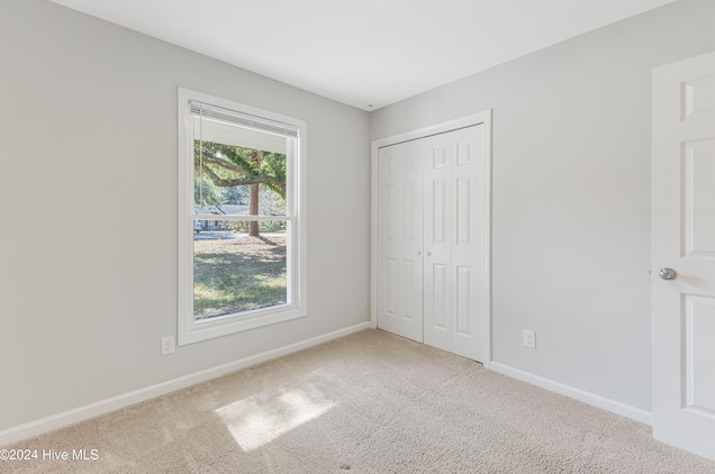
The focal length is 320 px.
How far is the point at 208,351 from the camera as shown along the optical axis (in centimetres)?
248

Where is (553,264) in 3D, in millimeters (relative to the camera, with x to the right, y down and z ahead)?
(1411, 198, 2303)

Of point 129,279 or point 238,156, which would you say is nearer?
point 129,279

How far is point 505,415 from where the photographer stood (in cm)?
200

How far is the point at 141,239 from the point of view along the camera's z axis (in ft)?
7.09

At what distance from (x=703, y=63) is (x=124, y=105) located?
10.8ft

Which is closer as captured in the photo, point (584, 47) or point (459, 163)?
point (584, 47)

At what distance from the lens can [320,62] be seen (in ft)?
8.33

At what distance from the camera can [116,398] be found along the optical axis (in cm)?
205

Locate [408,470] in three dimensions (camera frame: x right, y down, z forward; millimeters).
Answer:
(249, 1131, 1555)

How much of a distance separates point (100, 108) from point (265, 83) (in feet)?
4.07

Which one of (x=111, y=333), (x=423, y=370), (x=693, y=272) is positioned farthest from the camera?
(x=423, y=370)

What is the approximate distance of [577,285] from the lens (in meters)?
2.19

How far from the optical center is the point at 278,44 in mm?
2278

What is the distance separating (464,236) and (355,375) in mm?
1500

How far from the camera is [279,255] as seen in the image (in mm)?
3024

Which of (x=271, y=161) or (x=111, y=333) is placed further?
(x=271, y=161)

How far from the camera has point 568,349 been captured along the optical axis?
223 cm

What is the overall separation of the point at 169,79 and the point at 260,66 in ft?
2.27

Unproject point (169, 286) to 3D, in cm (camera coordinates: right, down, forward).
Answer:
(-134, 36, 228)

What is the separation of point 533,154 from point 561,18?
0.84 metres

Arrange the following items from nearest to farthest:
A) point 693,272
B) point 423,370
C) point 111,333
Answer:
point 693,272 → point 111,333 → point 423,370

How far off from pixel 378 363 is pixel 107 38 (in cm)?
302
